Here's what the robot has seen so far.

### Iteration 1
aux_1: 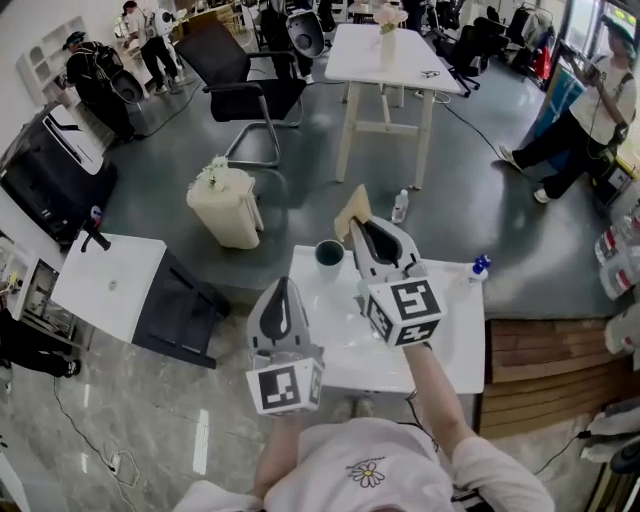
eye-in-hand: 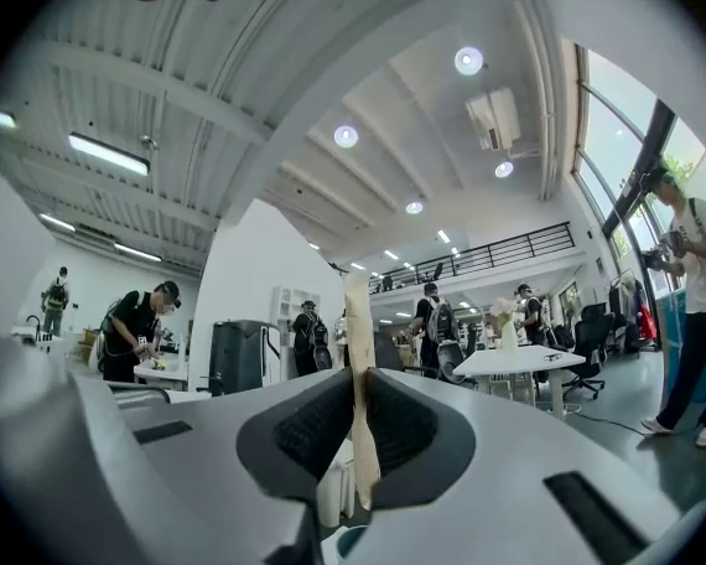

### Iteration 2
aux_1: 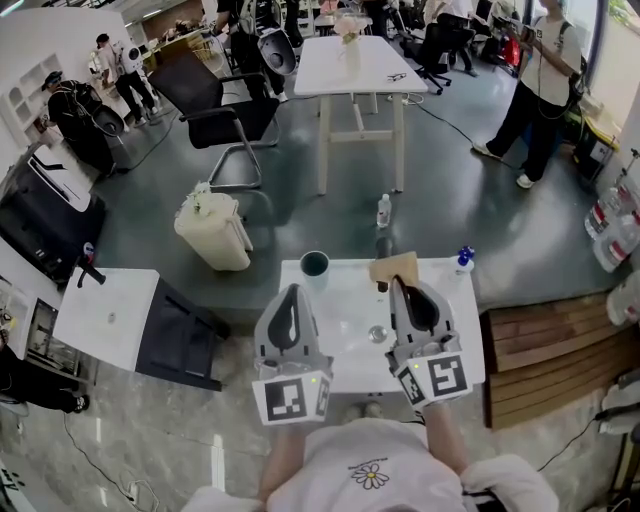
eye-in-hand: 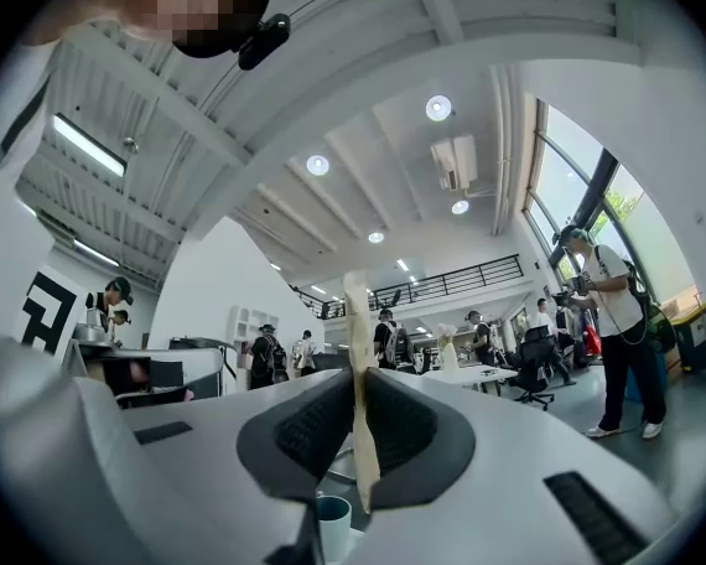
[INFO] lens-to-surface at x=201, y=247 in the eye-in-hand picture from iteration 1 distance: 11 feet.
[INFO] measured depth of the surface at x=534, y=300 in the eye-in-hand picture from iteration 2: 13 feet.
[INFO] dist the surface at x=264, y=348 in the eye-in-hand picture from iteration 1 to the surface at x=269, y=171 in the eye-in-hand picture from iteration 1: 6 feet.
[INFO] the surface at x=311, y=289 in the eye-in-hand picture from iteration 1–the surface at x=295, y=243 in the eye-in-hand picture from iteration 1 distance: 4 feet.
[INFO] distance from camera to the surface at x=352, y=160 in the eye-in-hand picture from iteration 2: 15 feet.
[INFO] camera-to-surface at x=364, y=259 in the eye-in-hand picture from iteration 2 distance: 24 feet.
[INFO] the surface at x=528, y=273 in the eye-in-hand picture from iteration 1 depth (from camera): 12 feet.
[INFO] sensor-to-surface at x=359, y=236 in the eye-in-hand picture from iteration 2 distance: 24 feet.
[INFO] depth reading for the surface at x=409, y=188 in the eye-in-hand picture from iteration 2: 17 feet.
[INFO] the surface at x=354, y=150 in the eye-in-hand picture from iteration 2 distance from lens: 14 feet.
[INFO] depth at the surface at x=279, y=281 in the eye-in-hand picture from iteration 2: 15 feet.
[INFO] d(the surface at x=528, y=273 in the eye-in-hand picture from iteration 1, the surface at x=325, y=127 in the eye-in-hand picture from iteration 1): 21 feet.
